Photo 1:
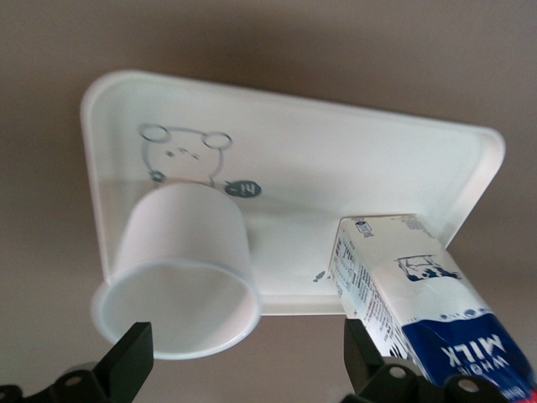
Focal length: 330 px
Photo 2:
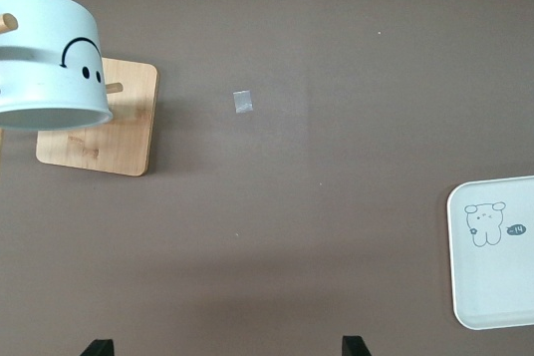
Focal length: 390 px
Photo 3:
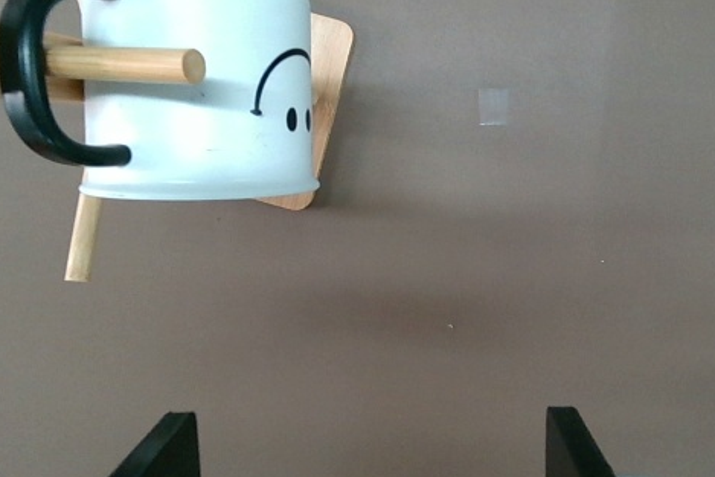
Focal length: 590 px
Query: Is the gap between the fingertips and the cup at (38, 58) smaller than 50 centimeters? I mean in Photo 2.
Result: yes
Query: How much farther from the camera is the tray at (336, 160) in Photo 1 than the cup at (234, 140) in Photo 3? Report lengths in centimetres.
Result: 3.8 centimeters
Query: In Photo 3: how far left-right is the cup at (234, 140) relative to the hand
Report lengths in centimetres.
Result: left 5.4 centimeters
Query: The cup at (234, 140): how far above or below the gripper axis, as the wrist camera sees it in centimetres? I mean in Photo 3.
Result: up 7.9 centimeters
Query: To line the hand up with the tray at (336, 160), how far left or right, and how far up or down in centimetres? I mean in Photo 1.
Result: right 6.0 centimeters, up 8.8 centimeters
